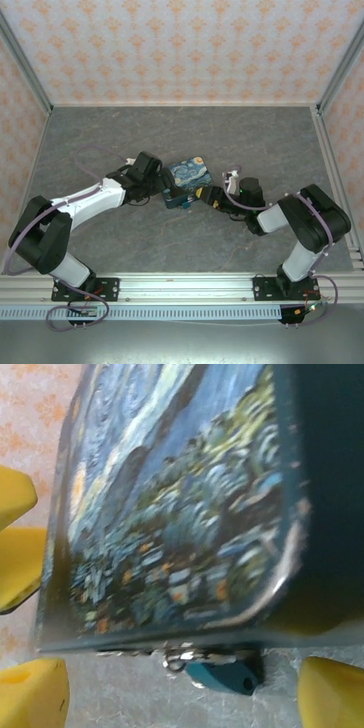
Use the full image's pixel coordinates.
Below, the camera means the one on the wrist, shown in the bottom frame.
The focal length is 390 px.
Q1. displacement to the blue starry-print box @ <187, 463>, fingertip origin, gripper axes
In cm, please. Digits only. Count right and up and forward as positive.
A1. (+0.1, +5.2, +0.1)

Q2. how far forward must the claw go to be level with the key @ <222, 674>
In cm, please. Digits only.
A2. 3.7

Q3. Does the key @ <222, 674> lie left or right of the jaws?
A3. right

